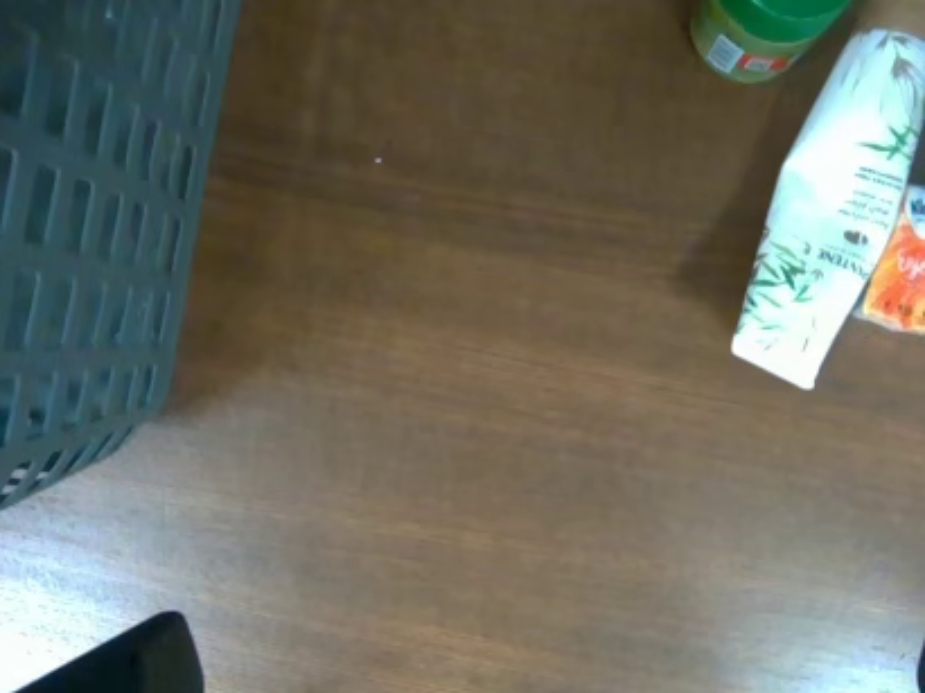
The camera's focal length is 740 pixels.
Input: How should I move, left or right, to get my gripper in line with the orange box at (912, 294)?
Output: Right
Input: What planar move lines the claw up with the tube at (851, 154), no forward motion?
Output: Right 150 millimetres, then up 14 millimetres
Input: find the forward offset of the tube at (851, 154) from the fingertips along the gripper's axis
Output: 330 millimetres
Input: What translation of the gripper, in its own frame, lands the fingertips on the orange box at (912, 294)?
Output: Right 189 millimetres, then down 57 millimetres, then forward 312 millimetres
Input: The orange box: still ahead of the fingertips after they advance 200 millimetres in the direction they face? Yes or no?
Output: Yes
